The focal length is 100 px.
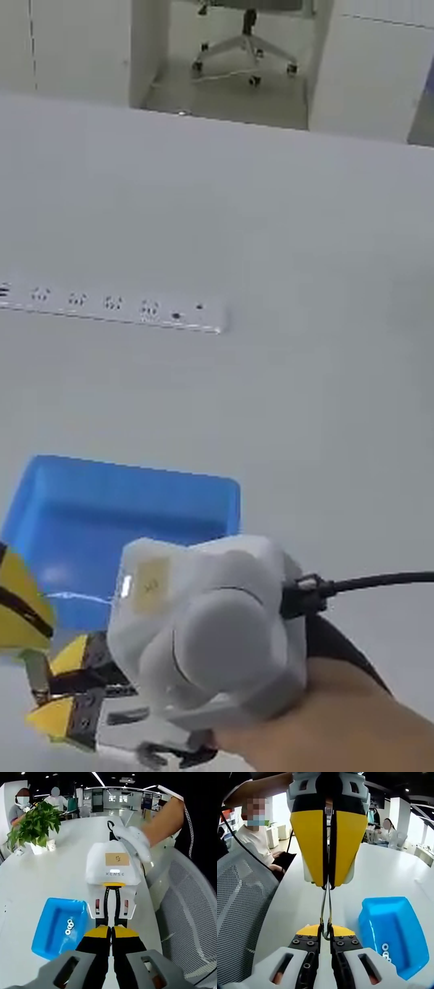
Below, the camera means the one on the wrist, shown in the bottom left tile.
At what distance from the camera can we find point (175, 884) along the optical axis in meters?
0.28

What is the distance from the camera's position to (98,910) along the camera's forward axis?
6.57 inches

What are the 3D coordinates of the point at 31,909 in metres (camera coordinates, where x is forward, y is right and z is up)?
(0.277, -0.276, -0.104)

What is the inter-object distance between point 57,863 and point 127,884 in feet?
1.51

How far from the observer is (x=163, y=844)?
2.33 metres

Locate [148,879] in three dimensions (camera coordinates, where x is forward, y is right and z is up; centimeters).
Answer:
(38.8, 16.2, 0.3)

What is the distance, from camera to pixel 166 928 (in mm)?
248

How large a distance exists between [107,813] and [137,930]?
554.0cm

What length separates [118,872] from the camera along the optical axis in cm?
10.3

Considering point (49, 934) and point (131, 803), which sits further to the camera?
point (131, 803)

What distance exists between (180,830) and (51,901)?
1.592 ft

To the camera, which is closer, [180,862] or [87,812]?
[180,862]

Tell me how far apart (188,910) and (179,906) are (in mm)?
38

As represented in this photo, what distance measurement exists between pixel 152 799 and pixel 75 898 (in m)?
6.34

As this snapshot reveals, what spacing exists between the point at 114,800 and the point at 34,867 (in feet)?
19.31

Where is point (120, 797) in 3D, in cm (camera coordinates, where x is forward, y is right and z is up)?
(421.2, 65.1, 455.1)

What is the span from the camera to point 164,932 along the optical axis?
24.8 centimetres

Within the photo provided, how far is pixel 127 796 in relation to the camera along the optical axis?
4.12 m

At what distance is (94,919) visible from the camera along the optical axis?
27.0 centimetres

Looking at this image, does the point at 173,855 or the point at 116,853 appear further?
the point at 173,855

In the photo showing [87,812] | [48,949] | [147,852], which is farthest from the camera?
[87,812]

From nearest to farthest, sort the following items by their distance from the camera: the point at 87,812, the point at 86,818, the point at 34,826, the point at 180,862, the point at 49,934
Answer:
the point at 49,934, the point at 180,862, the point at 34,826, the point at 86,818, the point at 87,812

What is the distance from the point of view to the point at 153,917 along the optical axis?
26.7 cm
